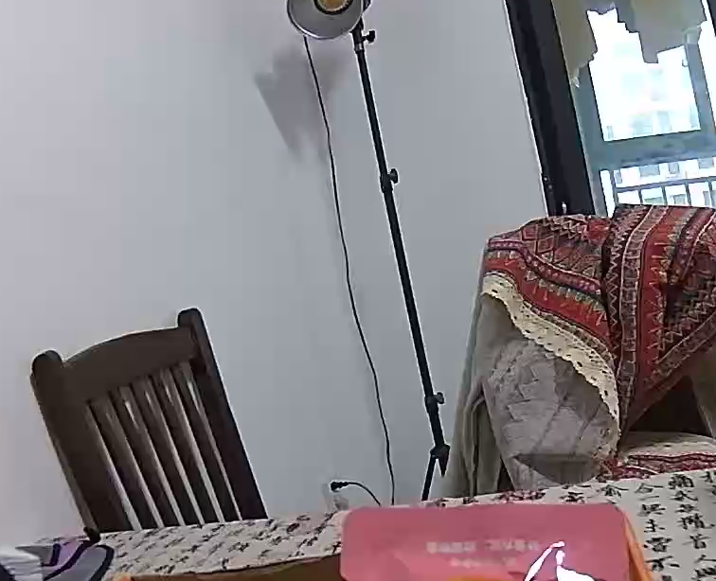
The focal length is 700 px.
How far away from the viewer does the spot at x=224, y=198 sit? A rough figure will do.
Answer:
~5 ft
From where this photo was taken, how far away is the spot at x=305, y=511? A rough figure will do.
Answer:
~5 ft
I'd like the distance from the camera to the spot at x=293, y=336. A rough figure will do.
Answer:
~6 ft
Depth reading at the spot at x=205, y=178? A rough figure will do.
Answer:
~5 ft
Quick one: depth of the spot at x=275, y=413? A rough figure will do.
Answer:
~5 ft
